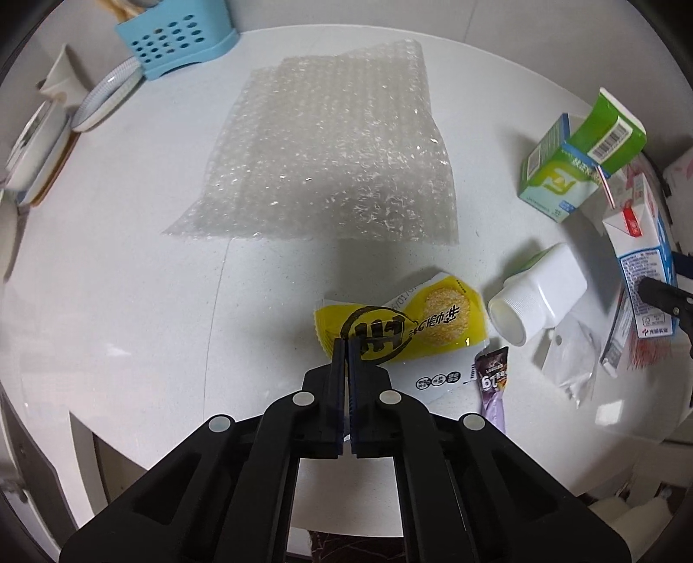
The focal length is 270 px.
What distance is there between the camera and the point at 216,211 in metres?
0.178

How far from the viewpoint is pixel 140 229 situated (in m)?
0.179

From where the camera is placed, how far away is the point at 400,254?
168mm

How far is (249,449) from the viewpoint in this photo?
0.212 feet

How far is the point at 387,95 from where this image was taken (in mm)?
198

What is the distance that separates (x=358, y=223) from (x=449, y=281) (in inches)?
2.76

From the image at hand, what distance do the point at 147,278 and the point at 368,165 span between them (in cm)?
19.4

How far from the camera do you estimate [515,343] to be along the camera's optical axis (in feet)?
0.464

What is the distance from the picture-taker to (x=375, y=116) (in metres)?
0.192

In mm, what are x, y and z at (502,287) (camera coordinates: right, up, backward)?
(110, -2, -162)

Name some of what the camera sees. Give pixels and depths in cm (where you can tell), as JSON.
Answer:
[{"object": "yellow snack wrapper", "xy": [403, 320], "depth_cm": 13.2}, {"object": "clear plastic bag", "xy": [567, 360]}, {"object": "counter", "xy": [131, 304], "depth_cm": 16.6}]

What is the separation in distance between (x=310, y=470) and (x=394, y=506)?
0.066m

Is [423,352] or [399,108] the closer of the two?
[423,352]

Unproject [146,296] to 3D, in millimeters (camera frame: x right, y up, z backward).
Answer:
(-156, -9, -167)

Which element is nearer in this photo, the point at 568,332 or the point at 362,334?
the point at 362,334

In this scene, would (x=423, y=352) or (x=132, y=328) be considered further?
(x=132, y=328)

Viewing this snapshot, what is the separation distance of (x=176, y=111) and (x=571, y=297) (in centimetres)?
40.1

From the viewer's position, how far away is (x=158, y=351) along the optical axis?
15.9 centimetres
